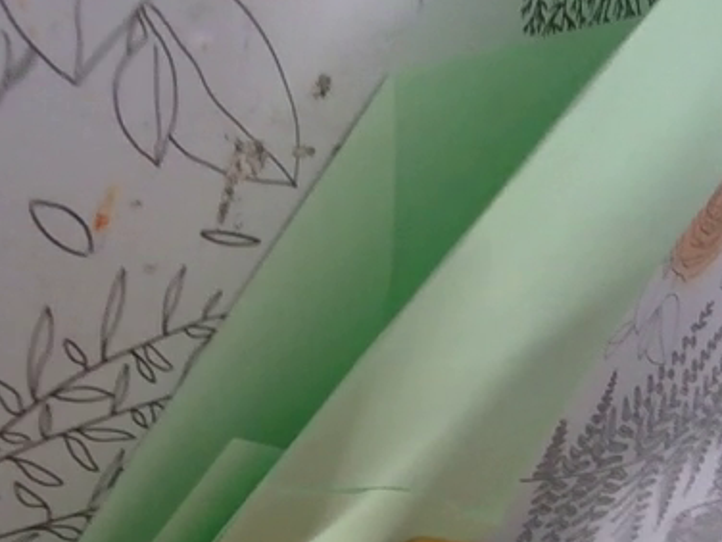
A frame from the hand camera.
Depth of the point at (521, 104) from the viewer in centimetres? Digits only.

11

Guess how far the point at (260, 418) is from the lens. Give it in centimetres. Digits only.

10

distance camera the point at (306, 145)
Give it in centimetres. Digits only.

8

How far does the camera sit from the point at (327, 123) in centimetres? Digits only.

8

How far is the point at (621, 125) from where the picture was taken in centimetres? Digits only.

13

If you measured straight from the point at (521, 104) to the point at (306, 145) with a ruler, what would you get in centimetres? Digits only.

4

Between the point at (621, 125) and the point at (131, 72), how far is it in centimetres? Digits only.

9

